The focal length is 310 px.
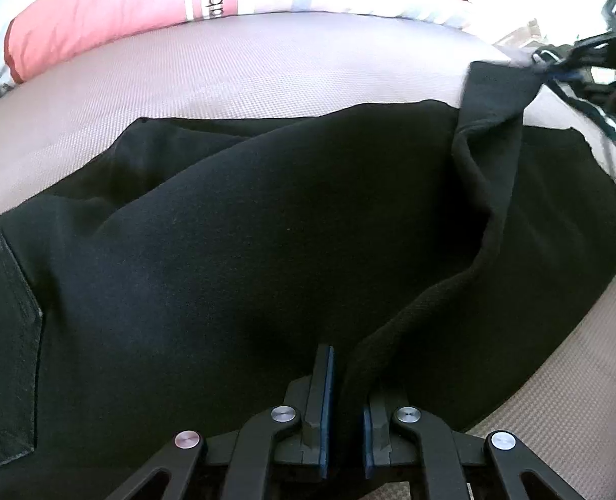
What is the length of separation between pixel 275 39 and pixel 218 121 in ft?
0.695

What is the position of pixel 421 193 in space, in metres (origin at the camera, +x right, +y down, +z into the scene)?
(0.058, -0.030, 0.151)

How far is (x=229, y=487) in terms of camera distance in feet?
0.156

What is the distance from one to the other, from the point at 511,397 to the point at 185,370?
153 millimetres

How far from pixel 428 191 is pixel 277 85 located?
173mm

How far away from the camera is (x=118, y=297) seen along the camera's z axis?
0.118 meters

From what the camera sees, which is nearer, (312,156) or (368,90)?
(312,156)

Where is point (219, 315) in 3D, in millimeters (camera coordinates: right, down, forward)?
(-36, 25, 119)

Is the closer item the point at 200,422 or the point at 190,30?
the point at 200,422

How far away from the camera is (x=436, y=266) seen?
0.139 meters

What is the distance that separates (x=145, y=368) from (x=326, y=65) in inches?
11.95

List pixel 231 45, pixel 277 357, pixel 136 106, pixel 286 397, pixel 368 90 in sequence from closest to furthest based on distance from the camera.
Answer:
pixel 286 397 < pixel 277 357 < pixel 136 106 < pixel 368 90 < pixel 231 45

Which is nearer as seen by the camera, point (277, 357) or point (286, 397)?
point (286, 397)

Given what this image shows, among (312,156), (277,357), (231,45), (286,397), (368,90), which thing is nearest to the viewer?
(286,397)

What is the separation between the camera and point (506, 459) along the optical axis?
0.048 meters

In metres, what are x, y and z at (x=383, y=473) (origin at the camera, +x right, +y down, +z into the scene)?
(0.017, 0.053, 0.058)

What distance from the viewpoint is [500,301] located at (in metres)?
0.140

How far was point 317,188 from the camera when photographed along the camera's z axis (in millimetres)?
143

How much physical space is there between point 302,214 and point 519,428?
0.152 meters

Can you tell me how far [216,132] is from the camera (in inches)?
7.07

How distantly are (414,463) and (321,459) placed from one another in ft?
0.073

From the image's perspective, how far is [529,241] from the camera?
167mm

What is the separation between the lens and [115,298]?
118mm
